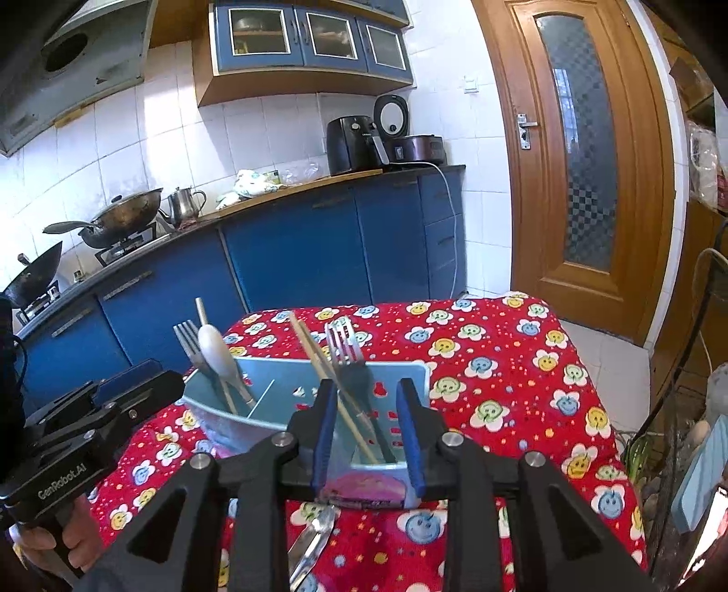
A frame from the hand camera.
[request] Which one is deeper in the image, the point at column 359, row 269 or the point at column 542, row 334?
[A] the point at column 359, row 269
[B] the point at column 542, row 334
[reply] [A]
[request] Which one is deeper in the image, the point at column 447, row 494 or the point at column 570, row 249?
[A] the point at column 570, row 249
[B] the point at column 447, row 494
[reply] [A]
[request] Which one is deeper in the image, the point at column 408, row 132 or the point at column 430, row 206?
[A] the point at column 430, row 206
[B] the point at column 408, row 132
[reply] [B]
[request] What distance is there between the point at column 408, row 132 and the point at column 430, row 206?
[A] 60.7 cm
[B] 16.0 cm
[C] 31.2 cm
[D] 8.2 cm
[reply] [A]
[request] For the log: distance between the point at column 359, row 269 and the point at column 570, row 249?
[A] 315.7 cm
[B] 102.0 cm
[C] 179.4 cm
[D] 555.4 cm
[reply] [B]
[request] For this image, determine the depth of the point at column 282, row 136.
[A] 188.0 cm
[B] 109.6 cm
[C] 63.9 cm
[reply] [B]
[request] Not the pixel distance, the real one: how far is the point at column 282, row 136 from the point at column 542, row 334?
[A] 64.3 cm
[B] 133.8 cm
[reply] [B]
